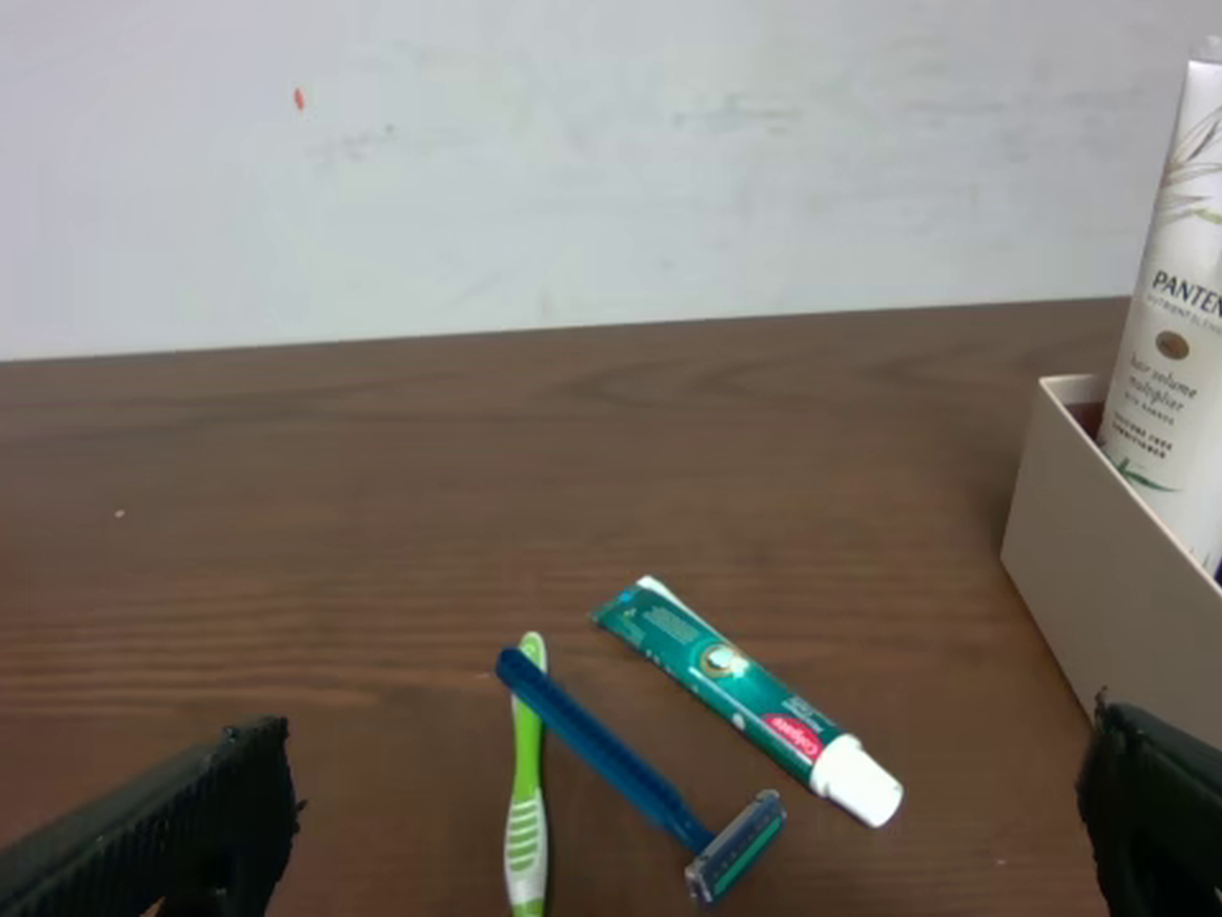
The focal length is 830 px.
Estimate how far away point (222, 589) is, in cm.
37.8
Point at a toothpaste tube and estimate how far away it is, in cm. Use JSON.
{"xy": [650, 620], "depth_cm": 32.9}
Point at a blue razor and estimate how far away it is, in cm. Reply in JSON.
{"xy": [724, 852], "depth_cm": 24.7}
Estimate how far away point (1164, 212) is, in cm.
25.7
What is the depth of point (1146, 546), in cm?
24.6
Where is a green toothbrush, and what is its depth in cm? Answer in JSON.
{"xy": [525, 818], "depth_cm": 25.4}
